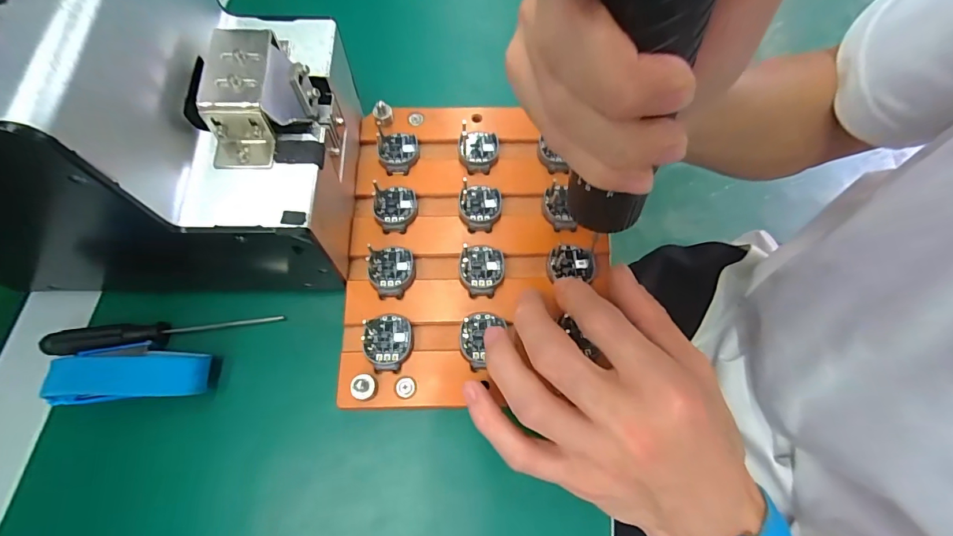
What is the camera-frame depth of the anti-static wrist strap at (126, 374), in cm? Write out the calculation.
Edges: (43, 381), (212, 367)
Physical size across the line of sight ≈ 8.5 cm
Apparent size = √((212 − 43)² + (381 − 367)²) = 170 px
Focal length ≈ 440 px
Depth = focal length × physical size / apparent size = 440 × 8.5 / 170 = 22.0 cm
